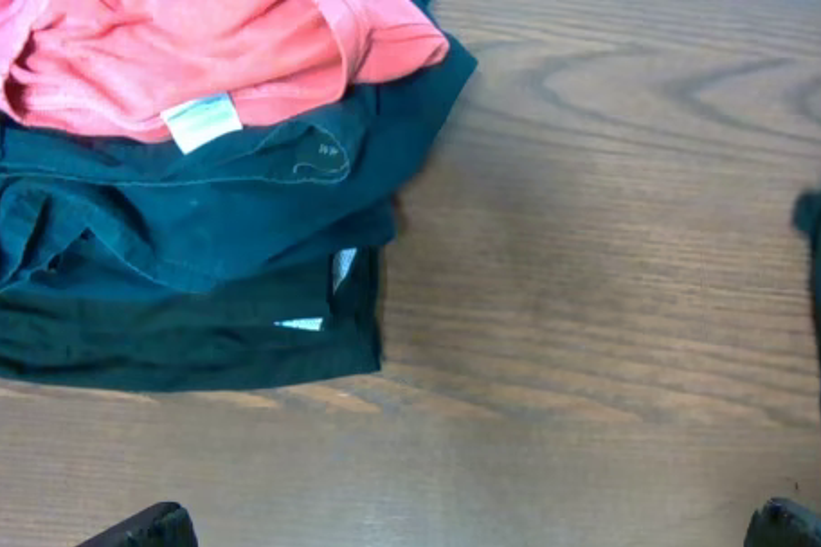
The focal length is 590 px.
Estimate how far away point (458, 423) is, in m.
0.359
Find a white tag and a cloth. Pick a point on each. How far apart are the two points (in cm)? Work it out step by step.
White tag: pixel (200, 119), depth ≈ 28.5 cm
Cloth: pixel (76, 63), depth ≈ 28.3 cm
Difference in the image plane ≈ 6.7 cm
Depth difference = 28.5 - 28.3 = 0.2 cm
Distance = √(difference in the image plane² + depth difference²) = √(6.7² + 0.2²) = 6.7 cm
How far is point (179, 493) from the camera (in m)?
0.340
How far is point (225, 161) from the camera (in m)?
0.285
